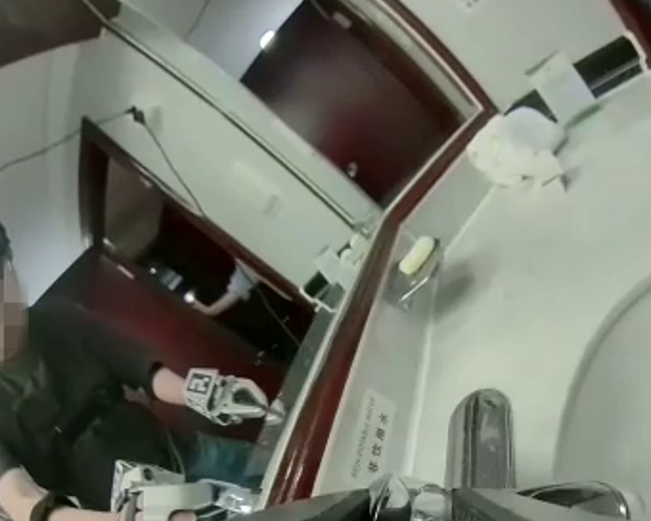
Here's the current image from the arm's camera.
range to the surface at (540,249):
12 in
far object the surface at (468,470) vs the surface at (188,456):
The surface at (188,456)
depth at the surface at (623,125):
13 in
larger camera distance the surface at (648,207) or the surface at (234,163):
The surface at (234,163)
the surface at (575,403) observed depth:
6 in
